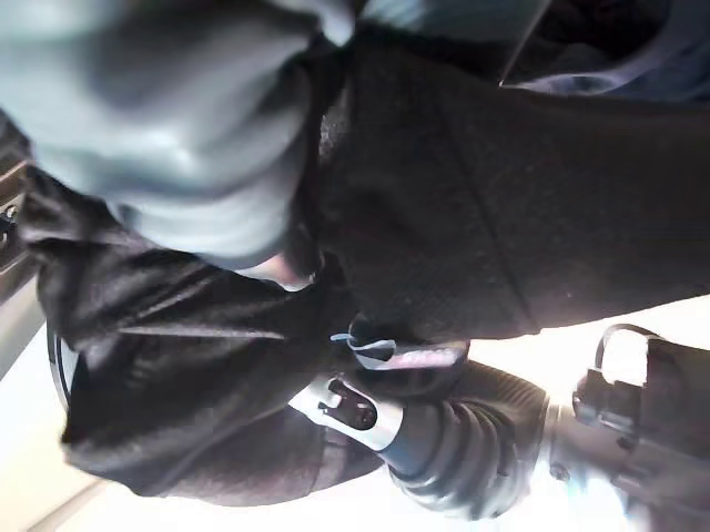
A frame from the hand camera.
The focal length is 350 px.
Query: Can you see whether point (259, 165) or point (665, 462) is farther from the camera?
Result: Point (665, 462), it's more distant.
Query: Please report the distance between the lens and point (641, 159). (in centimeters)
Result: About 7.1 cm.
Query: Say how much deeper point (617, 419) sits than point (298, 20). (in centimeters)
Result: Estimated 6.0 cm.
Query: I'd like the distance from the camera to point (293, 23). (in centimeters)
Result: Point (293, 23) sits about 4.8 cm away.
